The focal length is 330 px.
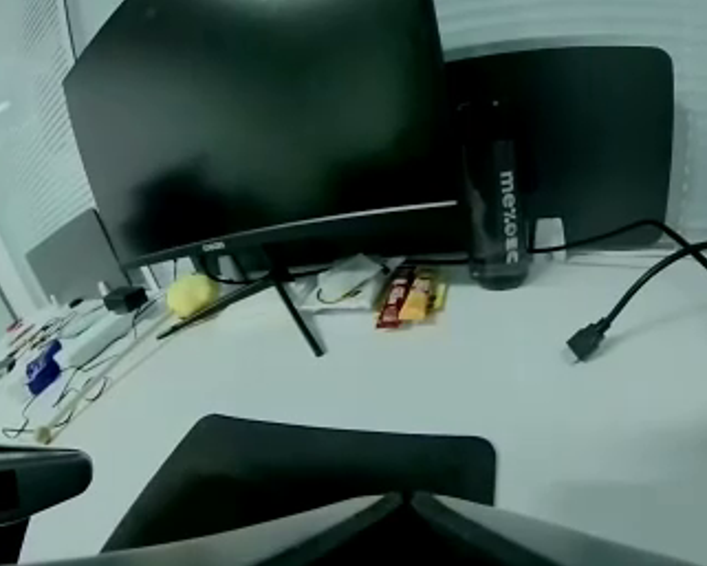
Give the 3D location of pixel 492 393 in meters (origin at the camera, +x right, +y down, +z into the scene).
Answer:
(0.103, 0.081, 0.223)

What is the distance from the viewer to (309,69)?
0.890 feet

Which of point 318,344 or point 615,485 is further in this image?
point 318,344

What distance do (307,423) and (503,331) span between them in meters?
0.194

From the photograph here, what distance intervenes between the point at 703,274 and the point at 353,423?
430 millimetres

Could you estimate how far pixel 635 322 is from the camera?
0.237 m

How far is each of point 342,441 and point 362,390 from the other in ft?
0.182

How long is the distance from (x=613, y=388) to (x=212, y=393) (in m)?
0.367

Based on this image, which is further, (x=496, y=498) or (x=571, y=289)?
(x=571, y=289)

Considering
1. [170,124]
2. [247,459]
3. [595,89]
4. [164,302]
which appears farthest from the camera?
[164,302]

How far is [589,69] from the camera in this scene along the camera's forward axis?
277 mm

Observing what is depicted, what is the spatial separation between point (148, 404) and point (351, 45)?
0.407m

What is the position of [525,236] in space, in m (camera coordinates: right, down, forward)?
(0.181, -0.055, 0.327)

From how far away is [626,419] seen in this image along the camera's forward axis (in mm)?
161

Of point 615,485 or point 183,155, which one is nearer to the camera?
point 615,485

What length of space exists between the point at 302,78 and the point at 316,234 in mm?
144

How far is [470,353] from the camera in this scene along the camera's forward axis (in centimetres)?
27.1

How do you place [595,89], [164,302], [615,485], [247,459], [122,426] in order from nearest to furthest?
1. [615,485]
2. [247,459]
3. [595,89]
4. [122,426]
5. [164,302]

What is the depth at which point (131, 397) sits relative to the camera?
0.367 m

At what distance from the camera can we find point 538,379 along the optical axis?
220mm

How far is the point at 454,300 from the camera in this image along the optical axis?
1.182 feet

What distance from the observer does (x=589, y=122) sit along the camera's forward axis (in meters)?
0.300

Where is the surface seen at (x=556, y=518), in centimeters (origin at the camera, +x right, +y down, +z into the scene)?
(10.5, 12.4, 12.7)
